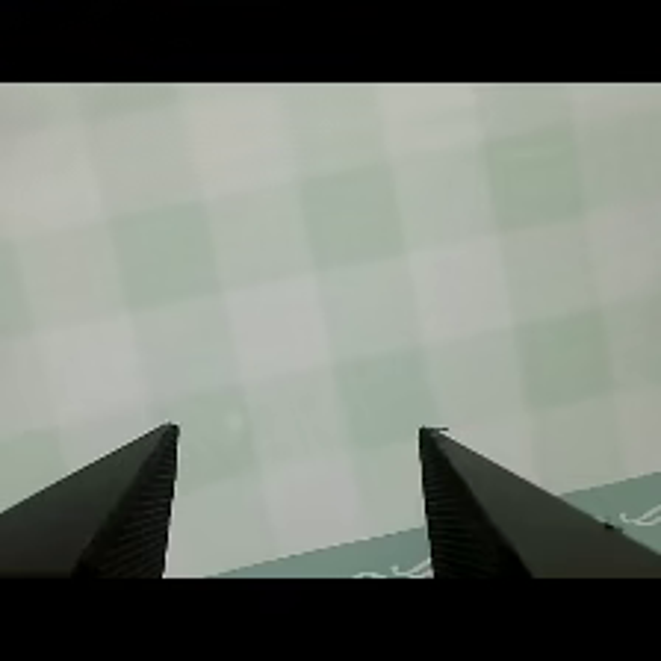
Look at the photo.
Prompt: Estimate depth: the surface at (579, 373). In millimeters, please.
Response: 310

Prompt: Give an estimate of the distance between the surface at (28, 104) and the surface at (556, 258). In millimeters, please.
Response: 227

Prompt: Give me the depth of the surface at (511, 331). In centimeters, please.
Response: 30.6

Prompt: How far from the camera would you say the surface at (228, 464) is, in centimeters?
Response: 30.5

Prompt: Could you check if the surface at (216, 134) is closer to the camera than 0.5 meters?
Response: Yes

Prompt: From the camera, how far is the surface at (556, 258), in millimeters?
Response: 304

